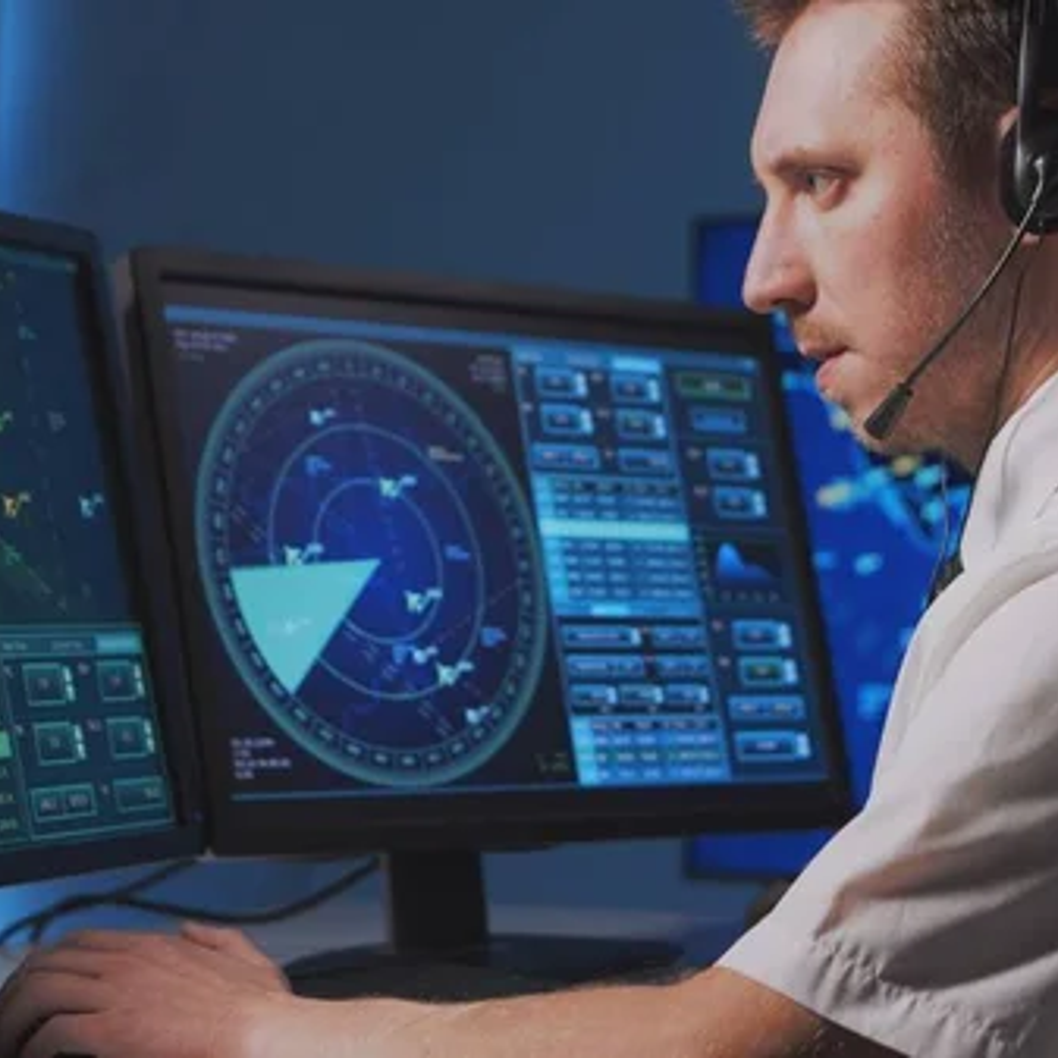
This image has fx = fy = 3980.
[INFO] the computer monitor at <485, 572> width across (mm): 508
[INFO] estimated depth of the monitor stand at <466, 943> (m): 2.29
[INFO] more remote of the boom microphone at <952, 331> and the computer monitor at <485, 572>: computer monitor
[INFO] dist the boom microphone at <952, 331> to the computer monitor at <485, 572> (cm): 48
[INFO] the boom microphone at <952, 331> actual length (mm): 151
